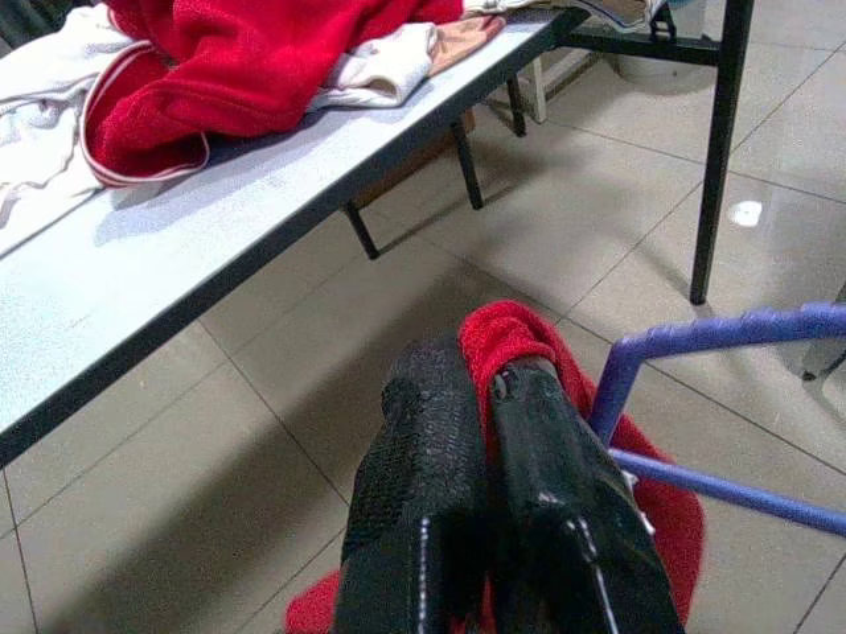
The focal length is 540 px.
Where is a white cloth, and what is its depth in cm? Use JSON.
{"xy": [374, 75], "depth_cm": 31.8}
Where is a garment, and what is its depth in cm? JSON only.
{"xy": [245, 75], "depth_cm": 30.8}
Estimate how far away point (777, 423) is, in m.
0.88
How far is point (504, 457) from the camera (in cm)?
6.3
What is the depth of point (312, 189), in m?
0.29
